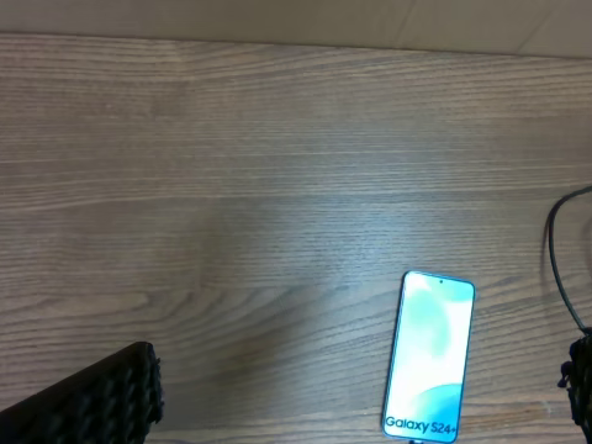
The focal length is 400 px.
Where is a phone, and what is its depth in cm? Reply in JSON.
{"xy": [422, 408], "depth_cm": 38.4}
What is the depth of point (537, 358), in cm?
41.7
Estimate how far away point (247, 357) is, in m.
0.373
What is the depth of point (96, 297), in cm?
36.0
